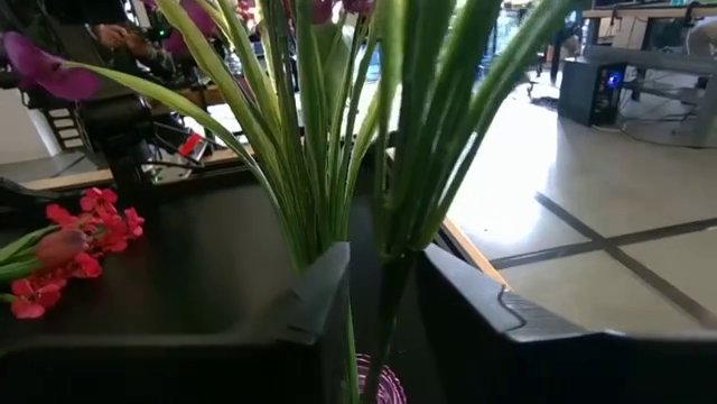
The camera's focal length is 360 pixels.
From the camera, how far is the spot at (215, 317) (millimeters)?
Answer:
304 millimeters.
What's the z-distance of the spot at (633, 138) from the camera (millimeters)?
Answer:
2596 millimeters.
Please tell me the depth of the spot at (680, 30) as seen from the camera. Use millimeters.
Answer:
2489 millimeters.
How much distance separates the camera from the spot at (310, 116) (millimeters)?
Answer:
119 millimeters.
